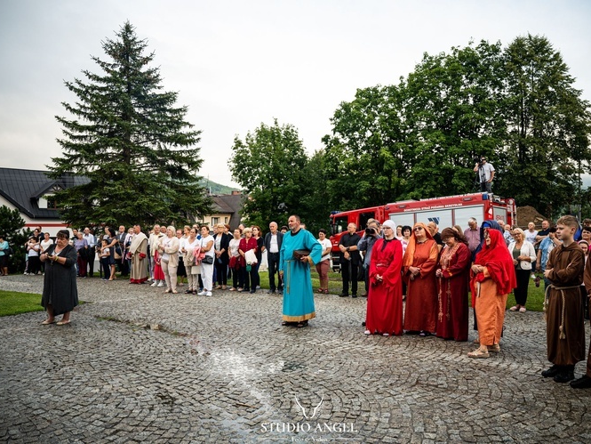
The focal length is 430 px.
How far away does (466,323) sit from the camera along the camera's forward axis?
7.19 metres

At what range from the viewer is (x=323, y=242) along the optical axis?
14220 mm

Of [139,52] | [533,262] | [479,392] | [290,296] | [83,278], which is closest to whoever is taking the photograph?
[479,392]

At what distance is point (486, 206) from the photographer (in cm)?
1685

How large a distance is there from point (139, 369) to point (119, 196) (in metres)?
20.5

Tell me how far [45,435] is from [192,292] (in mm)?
10008

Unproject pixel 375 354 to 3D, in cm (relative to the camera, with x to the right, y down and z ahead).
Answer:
(119, 197, 642)

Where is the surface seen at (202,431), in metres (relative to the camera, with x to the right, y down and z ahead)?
(-0.86, 1.93, 4.03)

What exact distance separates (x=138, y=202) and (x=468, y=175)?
2100 cm

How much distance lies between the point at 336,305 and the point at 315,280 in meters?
5.63

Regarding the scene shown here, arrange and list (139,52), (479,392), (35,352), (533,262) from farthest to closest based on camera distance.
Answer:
1. (139,52)
2. (533,262)
3. (35,352)
4. (479,392)

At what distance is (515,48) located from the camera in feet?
103

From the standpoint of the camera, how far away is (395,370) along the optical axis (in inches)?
222

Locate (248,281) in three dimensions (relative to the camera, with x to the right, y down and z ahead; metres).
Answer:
(-1.54, 1.95, 14.26)

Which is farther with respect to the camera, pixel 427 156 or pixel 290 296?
pixel 427 156

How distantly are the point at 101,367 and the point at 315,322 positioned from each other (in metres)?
4.24

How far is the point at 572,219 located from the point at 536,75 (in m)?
32.0

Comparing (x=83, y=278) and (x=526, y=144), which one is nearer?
(x=83, y=278)

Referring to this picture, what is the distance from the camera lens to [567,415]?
4197 millimetres

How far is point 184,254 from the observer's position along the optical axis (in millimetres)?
14004

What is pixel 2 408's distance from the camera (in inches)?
184

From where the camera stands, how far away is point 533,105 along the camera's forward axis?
99.3 ft

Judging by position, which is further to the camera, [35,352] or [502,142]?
[502,142]
